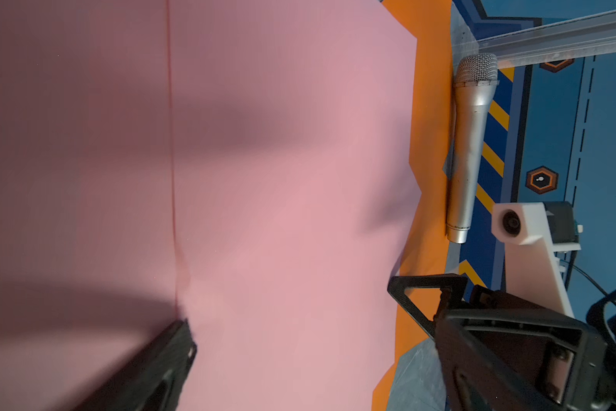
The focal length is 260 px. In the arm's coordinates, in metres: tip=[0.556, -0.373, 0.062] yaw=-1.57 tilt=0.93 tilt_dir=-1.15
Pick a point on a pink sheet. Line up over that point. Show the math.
Pink sheet: pixel (293, 200)
Where the gripper would land: (252, 298)
Error right in the image ≈ 0.025 m
Error up in the image ≈ 0.040 m
Image right, in the arm's axes = (cos(yaw), sin(yaw)) = (cos(-1.57), sin(-1.57)) = (0.001, -1.000)
Image up, in the arm's axes = (-sin(yaw), cos(yaw)) = (1.000, 0.001)
Move = error right × image right + error up × image up = 0.025 × (0.001, -1.000) + 0.040 × (1.000, 0.001) = (0.040, -0.025) m
Goal = tip + move = (0.556, -0.373) + (0.040, -0.025) = (0.596, -0.398) m
Length of the move = √(0.040² + (-0.025)²) = 0.047 m
Already lined up (within 0.02 m)? 0.047 ≥ 0.02, so no
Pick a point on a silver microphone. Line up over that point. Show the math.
Silver microphone: pixel (476, 79)
Where the gripper would land: (252, 298)
Error right in the image ≈ 0.298 m
Error up in the image ≈ 0.139 m
Image right, in the arm's axes = (cos(yaw), sin(yaw)) = (cos(-1.57), sin(-1.57)) = (0.001, -1.000)
Image up, in the arm's axes = (-sin(yaw), cos(yaw)) = (1.000, 0.001)
Move = error right × image right + error up × image up = 0.298 × (0.001, -1.000) + 0.139 × (1.000, 0.001) = (0.139, -0.298) m
Goal = tip + move = (0.556, -0.373) + (0.139, -0.298) = (0.695, -0.671) m
Length of the move = √(0.139² + (-0.298)²) = 0.329 m
Already lined up (within 0.02 m)? 0.329 ≥ 0.02, so no
